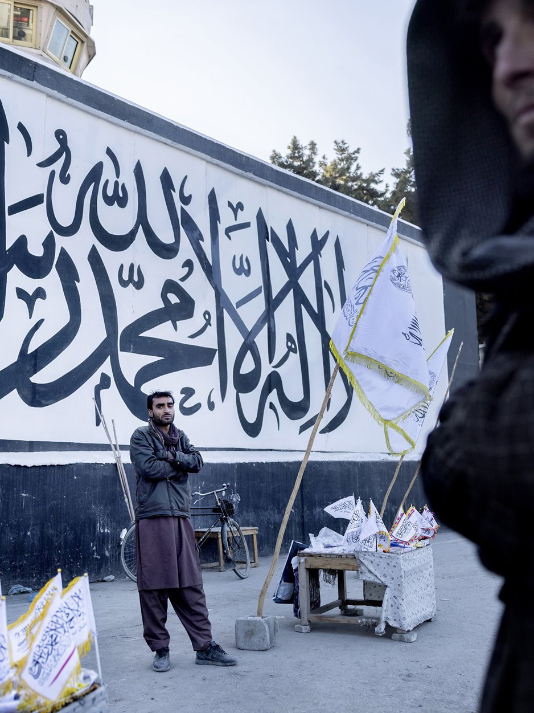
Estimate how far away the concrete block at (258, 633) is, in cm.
470.3
